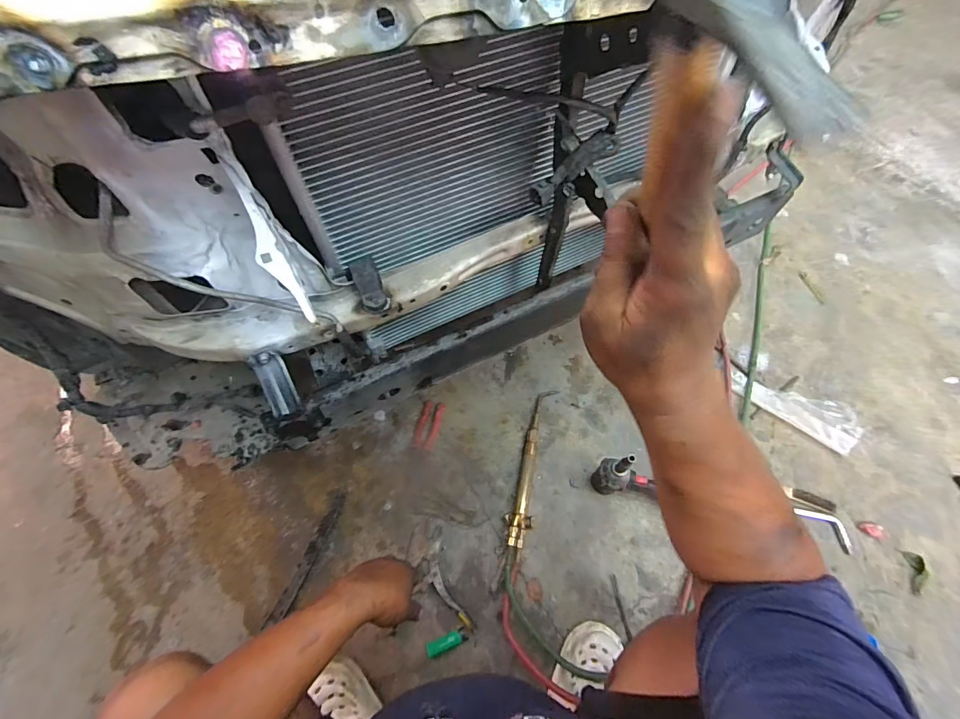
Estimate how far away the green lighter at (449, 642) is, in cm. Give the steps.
Endpoints: (426, 653), (466, 634)
True size ~ 8.6 cm
Size in pixels = sqrt((466 - 426)**2 + (653 - 634)**2) = 44 px
Focal length ~ 410 px
Distance = focal length * true size / size in pixels = 410 * 8.6 / 44 = 80.1 cm
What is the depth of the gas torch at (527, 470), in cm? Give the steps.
Endpoints: (542, 392), (512, 548)
True size ~ 35.5 cm
Size in pixels = sqrt((542 - 512)**2 + (548 - 392)**2) = 159 px
Distance = focal length * true size / size in pixels = 410 * 35.5 / 159 = 91.5 cm
